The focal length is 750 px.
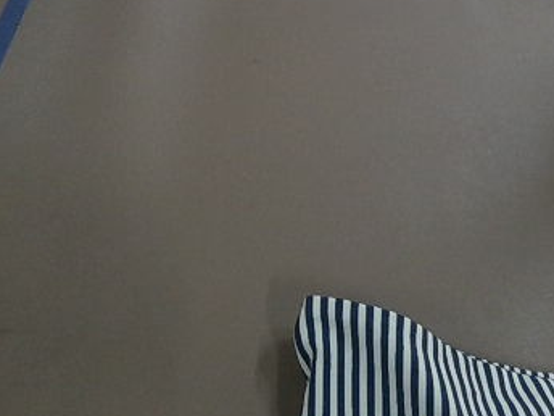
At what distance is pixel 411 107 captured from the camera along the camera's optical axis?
40.2cm

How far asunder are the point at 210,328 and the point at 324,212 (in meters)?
0.080

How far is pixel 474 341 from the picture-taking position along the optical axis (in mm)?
344

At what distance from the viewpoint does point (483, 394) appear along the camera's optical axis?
32.4 cm

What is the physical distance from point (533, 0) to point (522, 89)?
0.241 feet

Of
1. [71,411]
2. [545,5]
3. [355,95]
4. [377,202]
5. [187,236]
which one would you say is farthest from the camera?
[545,5]

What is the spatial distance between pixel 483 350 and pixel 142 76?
0.214 m

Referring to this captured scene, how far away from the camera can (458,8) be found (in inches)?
17.42

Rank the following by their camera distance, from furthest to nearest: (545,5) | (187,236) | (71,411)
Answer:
(545,5) > (187,236) > (71,411)

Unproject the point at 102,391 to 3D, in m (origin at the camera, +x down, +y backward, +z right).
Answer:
(0.073, -0.310, -0.070)

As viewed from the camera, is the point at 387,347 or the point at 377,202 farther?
the point at 377,202

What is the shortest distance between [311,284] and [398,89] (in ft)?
0.419

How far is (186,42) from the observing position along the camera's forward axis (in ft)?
1.305

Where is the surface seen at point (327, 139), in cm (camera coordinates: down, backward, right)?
(-3.5, -38.4, 2.6)

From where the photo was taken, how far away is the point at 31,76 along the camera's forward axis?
1.228 ft

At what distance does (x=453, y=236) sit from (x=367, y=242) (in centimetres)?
4.5

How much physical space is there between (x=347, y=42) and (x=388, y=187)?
9.3cm

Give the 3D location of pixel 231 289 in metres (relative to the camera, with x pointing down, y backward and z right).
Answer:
(0.036, -0.339, -0.020)

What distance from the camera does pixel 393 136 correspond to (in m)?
0.391

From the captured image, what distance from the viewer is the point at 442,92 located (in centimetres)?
41.0

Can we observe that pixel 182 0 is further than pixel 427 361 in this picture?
Yes

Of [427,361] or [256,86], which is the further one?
[256,86]

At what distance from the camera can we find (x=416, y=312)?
1.138ft
